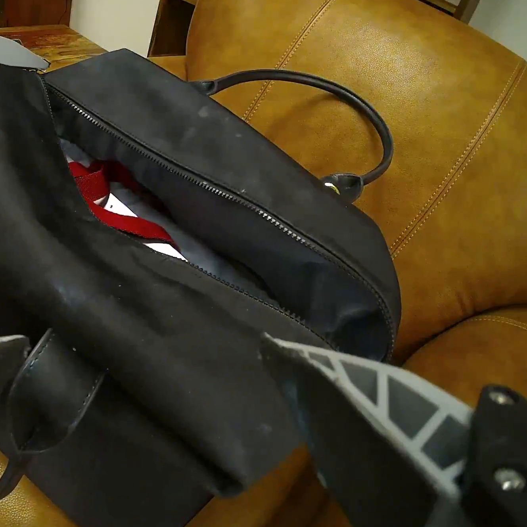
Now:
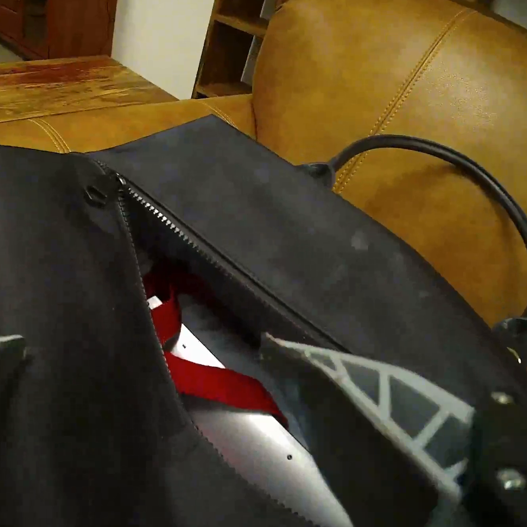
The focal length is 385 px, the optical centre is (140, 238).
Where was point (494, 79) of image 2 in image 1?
[370, 31]
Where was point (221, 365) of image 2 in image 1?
[138, 217]
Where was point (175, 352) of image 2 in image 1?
[107, 210]
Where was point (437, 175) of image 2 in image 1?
[318, 104]
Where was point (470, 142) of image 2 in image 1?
[346, 79]
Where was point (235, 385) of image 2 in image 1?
[145, 227]
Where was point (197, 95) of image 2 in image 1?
hidden
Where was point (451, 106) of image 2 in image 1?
[332, 53]
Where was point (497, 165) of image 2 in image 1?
[367, 97]
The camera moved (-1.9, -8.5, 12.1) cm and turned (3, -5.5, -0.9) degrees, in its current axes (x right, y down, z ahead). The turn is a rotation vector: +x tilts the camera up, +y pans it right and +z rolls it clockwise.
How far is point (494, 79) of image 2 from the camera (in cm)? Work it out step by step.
In image 1: (370, 31)
Lens distortion: too large to triangulate
Depth by eye ≈ 35.8 cm
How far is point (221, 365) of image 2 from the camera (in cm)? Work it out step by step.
In image 1: (138, 217)
Lens distortion: small
With the camera's turn undone = (138, 217) rotated by (-3, 5.5, 0.9) degrees = (175, 237)
Disparity in y = 237 − 365 = -128 px
Pixels from centre = 237 − 238 = -1 px
Depth = (focal length × move down − pixels from centre × move ahead) / disparity = (385 × (-8.5) − (-1) × 12.1) / (-128) = (-3272.5 − (-12.1)) / (-128) = -3260.4 / (-128) = 25.5 cm
